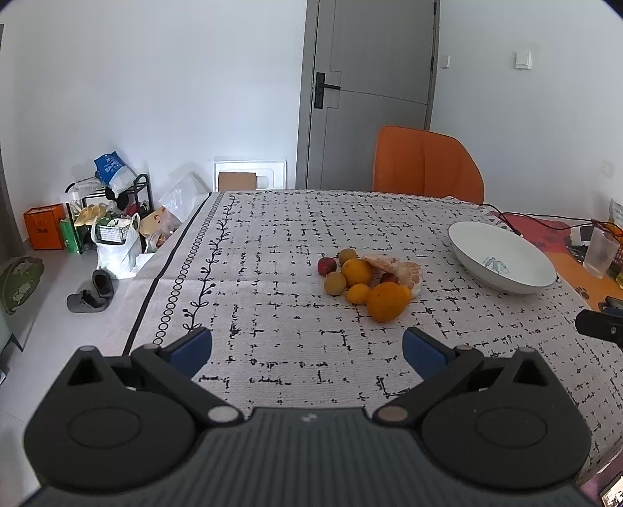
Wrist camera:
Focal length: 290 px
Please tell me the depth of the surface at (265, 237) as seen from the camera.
~44.4 centimetres

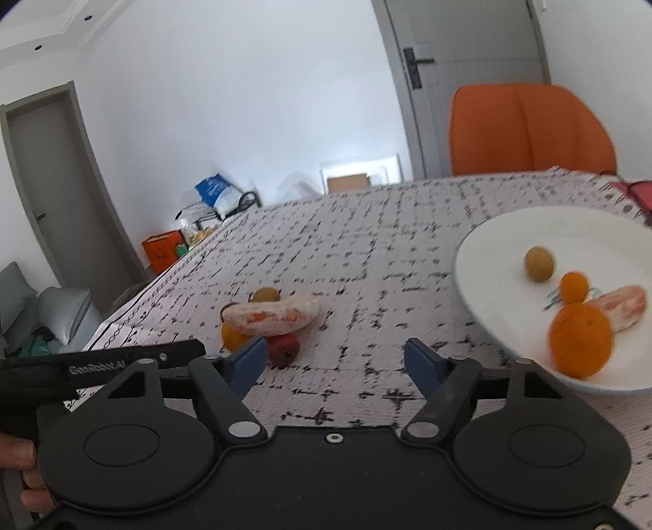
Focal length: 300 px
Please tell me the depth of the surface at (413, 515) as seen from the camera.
~3.4 centimetres

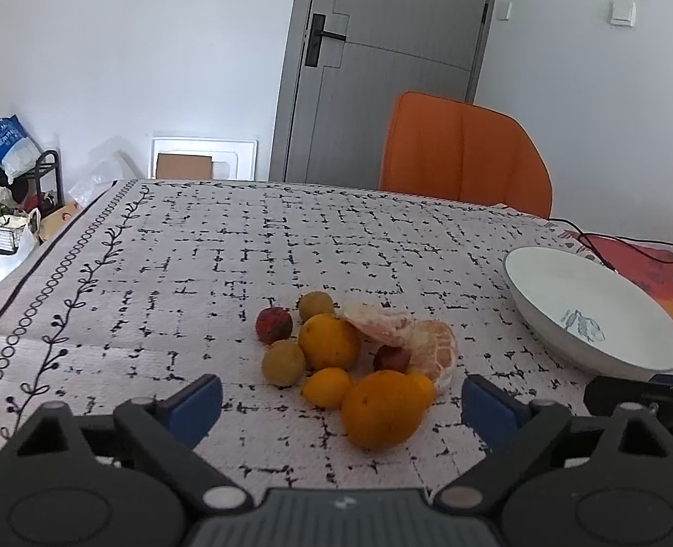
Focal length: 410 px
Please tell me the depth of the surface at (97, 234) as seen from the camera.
~34.9 centimetres

